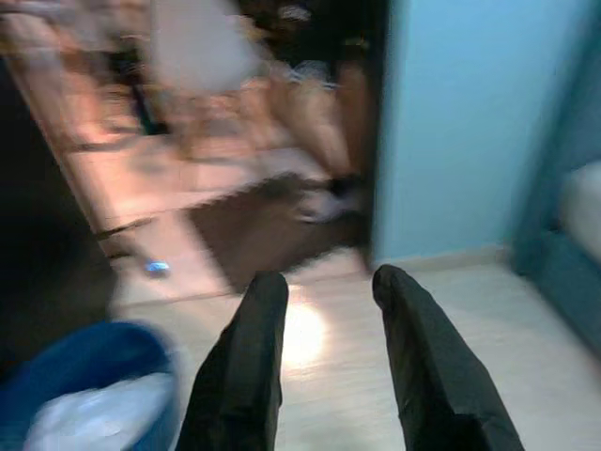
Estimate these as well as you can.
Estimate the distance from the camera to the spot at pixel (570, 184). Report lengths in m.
0.932
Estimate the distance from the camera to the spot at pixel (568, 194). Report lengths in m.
0.943
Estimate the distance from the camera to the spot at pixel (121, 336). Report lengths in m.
0.835
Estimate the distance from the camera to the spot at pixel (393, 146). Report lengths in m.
0.922
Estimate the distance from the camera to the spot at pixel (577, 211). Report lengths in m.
0.934
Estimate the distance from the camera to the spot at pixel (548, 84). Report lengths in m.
0.852
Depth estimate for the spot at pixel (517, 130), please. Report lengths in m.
0.909
